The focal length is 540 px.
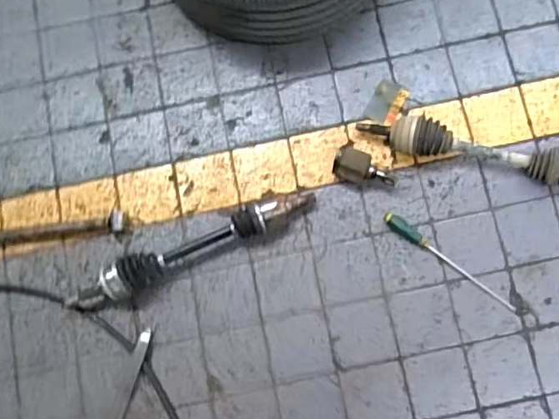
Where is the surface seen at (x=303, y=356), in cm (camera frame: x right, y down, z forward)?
(5.9, 34.9, 124.5)

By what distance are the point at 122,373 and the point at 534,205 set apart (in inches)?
42.68

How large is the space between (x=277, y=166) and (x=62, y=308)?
0.634 meters

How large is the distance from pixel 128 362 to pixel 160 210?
381mm

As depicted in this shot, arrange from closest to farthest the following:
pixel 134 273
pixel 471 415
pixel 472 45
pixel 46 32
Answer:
pixel 471 415 → pixel 134 273 → pixel 472 45 → pixel 46 32

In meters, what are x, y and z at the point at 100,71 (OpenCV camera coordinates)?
(-0.464, -0.356, 1.530)

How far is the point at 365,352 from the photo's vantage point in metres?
1.230

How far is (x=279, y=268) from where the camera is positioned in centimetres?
132.3

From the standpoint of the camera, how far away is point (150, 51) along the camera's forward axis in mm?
1525

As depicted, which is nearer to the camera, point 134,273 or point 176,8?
point 134,273

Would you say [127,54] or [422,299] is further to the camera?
[127,54]

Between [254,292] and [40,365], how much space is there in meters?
0.546

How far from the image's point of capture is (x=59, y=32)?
1.578m

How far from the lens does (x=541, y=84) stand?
1372 mm

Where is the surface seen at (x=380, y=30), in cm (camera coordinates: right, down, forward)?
(27.6, -47.3, 146.3)

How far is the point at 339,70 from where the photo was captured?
4.755 feet

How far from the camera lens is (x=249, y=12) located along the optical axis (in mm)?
1350

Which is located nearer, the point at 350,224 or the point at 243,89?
the point at 350,224

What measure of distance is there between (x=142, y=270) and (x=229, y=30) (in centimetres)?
62.3

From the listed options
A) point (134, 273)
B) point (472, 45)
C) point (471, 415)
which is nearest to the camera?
point (471, 415)

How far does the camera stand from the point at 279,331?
125.8 cm

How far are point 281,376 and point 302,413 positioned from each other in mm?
100

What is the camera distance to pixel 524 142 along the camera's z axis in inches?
52.31
